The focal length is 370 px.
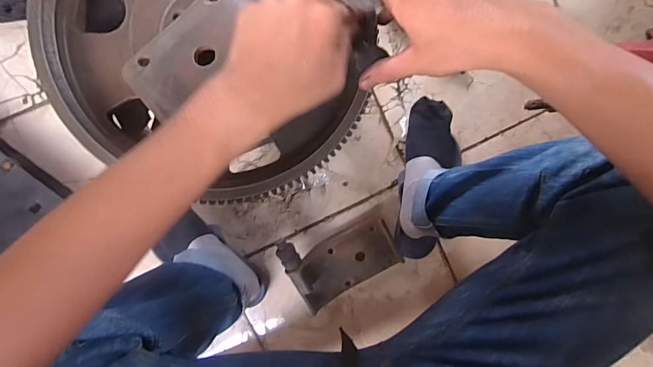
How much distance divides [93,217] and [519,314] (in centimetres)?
37.7

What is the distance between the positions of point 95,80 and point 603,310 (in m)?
0.51

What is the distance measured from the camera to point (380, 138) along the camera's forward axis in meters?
0.72

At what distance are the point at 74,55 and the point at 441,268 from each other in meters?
0.68

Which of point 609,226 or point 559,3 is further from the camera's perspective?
point 559,3

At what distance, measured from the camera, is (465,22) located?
0.27 meters

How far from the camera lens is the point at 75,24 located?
0.36 meters

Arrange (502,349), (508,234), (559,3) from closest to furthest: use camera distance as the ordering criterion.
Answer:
(502,349) < (508,234) < (559,3)

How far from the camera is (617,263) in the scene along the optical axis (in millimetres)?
303

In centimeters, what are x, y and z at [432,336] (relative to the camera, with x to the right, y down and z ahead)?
(12.2, 17.6, 42.4)

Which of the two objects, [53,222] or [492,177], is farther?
[492,177]

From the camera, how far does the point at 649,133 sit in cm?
23.7

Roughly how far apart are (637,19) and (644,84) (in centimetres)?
72.1

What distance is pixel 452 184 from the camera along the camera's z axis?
1.736ft

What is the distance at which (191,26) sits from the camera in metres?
0.35

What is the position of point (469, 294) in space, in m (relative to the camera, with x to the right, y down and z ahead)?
(0.162, 0.125, 0.417)

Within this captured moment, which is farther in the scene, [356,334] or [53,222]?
[356,334]

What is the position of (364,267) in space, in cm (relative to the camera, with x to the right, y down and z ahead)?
(7.5, 16.3, 72.0)

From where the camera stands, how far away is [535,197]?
388 millimetres

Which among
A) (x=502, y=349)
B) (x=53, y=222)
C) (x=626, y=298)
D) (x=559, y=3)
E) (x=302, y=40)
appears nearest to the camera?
(x=53, y=222)

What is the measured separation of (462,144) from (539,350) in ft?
1.50

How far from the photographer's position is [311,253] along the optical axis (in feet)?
2.26

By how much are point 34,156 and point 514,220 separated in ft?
2.49
